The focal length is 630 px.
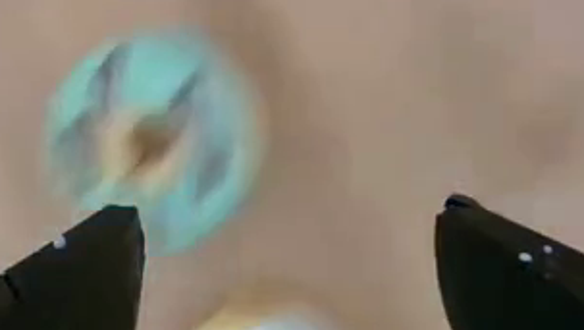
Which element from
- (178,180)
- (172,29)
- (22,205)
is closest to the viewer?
(178,180)

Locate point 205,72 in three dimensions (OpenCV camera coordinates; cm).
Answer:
(-3.1, -3.3, 21.9)

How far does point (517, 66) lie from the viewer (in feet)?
0.722

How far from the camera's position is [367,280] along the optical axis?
0.245 meters

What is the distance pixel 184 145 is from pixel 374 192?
0.073 meters

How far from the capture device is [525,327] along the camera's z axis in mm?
84

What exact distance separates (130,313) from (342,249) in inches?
6.23

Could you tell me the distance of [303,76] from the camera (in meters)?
0.235

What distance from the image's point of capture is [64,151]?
226 mm

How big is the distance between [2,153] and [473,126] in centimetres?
19.6

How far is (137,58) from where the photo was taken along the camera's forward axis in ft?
0.721

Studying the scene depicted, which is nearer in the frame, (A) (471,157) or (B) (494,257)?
(B) (494,257)

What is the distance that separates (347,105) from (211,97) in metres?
0.051

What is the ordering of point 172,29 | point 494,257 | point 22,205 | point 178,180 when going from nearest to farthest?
point 494,257 < point 178,180 < point 172,29 < point 22,205

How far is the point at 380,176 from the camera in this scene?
23.6 cm

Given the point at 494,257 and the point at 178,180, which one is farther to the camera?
the point at 178,180

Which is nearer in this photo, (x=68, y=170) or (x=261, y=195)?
(x=68, y=170)

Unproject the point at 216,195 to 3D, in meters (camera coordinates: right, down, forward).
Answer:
(-0.027, 0.011, 0.221)

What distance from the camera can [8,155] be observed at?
0.874 ft

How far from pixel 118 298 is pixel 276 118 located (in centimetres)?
15.9

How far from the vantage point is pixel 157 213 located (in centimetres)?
22.5

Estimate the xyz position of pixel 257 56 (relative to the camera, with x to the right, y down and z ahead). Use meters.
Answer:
(-0.014, -0.041, 0.237)

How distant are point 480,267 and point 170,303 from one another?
7.63 inches
